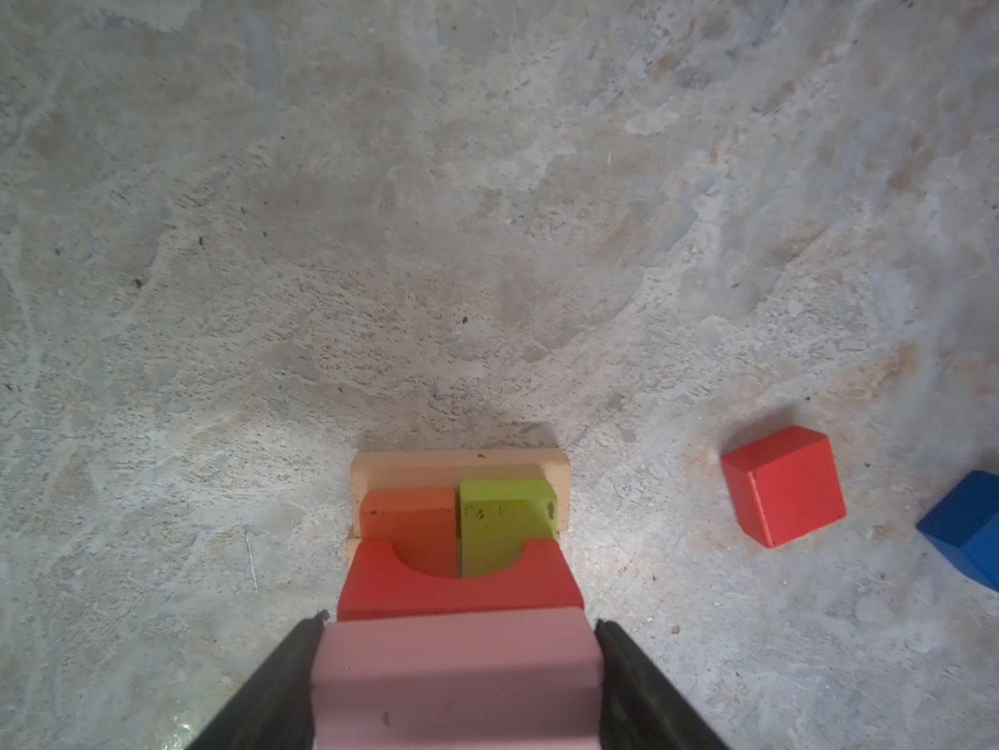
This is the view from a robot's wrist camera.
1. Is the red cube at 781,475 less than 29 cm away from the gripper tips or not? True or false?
true
